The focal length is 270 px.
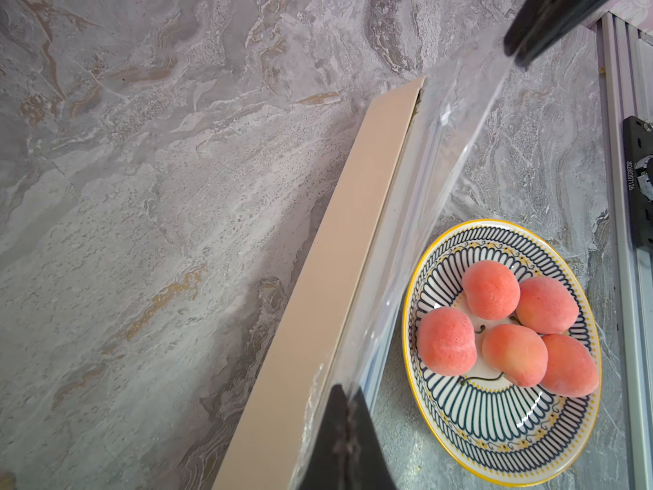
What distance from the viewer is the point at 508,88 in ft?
1.151

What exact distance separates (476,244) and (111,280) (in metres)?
0.318

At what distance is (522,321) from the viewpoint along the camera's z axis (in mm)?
252

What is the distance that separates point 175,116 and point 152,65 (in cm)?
5.4

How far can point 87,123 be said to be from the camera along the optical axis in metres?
0.243

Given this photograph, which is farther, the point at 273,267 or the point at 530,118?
the point at 530,118

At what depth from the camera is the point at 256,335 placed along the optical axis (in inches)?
9.05

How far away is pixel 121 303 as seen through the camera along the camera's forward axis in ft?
0.716

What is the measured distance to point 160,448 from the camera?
8.00 inches

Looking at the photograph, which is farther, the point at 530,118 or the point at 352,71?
the point at 530,118

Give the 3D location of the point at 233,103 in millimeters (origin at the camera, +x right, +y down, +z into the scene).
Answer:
(-89, -128, 271)

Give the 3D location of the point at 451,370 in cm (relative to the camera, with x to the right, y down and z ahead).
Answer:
(9.7, 9.0, 20.5)

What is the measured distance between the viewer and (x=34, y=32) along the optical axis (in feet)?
0.823

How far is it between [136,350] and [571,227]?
1.530 ft

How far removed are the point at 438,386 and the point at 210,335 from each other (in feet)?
0.642

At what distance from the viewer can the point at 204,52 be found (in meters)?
0.277

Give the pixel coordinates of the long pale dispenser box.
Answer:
(339, 255)

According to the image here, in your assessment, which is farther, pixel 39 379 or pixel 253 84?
pixel 253 84
